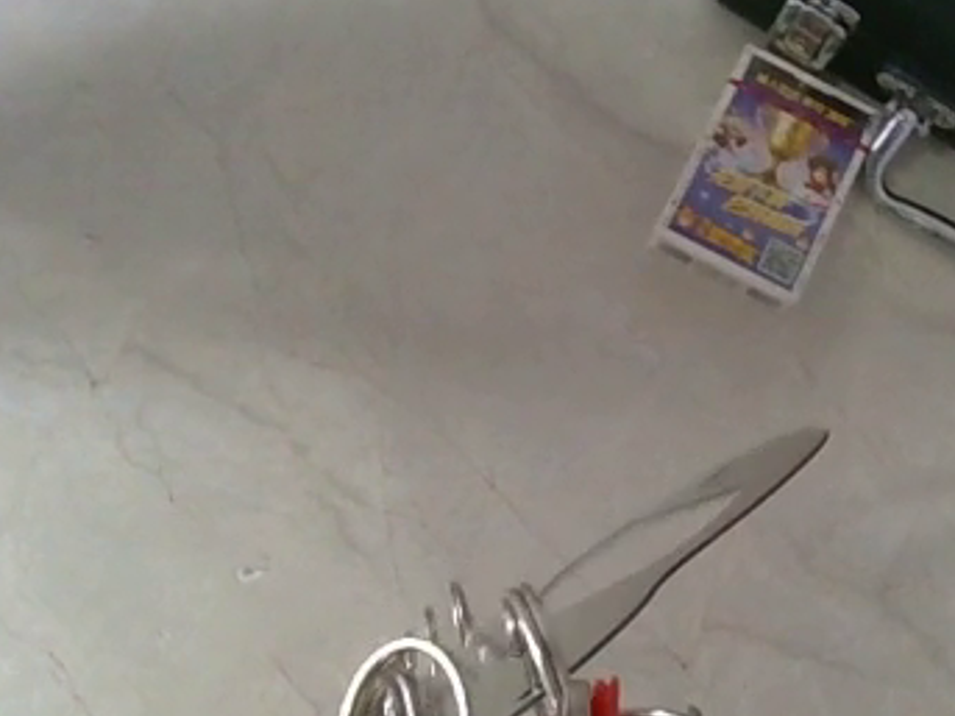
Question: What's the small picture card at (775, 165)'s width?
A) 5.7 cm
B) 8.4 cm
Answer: A)

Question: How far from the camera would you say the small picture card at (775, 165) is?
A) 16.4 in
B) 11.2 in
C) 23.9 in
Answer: A)

